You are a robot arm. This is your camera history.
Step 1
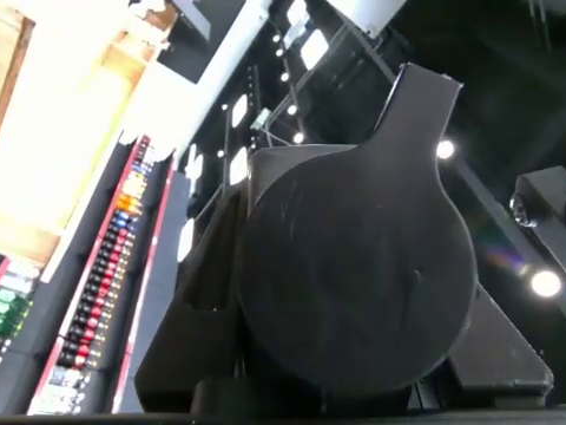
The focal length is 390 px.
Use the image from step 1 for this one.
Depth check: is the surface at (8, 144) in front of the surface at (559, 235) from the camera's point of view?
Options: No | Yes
No

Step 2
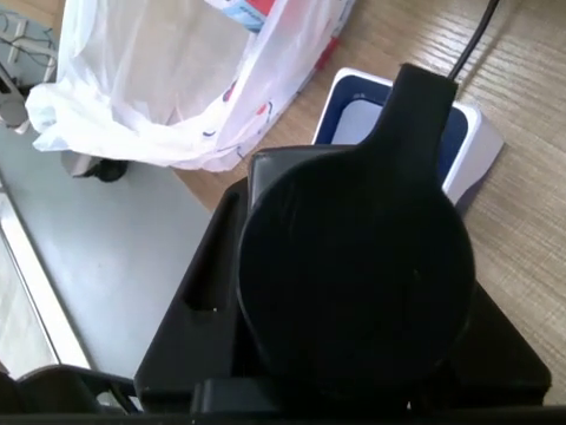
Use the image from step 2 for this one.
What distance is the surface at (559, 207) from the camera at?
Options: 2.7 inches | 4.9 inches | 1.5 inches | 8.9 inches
8.9 inches

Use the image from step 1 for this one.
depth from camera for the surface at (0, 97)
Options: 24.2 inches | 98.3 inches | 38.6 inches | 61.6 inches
24.2 inches

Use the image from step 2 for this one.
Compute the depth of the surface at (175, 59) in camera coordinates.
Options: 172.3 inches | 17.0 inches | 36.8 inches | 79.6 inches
17.0 inches

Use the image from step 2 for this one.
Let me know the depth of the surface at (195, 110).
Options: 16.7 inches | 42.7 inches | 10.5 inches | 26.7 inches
16.7 inches

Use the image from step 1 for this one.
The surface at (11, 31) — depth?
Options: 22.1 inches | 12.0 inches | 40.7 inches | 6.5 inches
22.1 inches

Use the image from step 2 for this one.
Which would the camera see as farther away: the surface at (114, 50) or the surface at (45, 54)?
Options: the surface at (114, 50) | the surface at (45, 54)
the surface at (45, 54)

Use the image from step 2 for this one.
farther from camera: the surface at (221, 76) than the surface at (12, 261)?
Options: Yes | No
No

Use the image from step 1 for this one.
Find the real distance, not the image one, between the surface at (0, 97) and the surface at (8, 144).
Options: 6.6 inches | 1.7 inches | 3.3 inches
6.6 inches

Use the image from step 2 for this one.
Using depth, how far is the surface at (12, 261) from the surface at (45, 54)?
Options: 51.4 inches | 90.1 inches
51.4 inches

